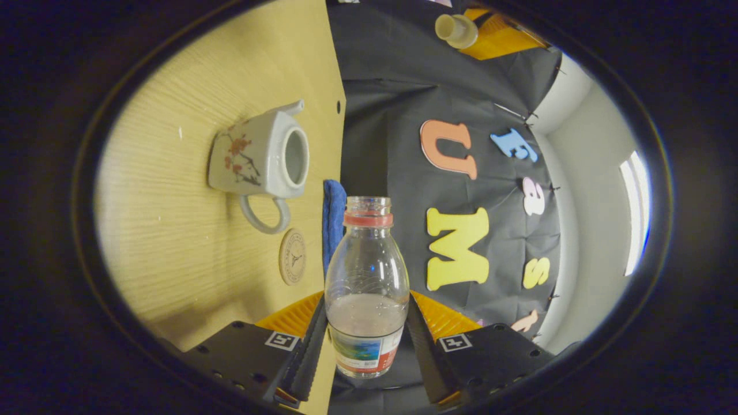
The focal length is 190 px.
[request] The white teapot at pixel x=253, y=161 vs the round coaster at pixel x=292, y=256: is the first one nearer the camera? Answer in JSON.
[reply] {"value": true}
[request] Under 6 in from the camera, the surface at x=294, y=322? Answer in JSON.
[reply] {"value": true}
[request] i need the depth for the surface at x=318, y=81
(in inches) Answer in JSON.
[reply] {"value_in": 15.1}
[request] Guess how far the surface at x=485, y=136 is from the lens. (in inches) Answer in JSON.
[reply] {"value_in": 34.8}
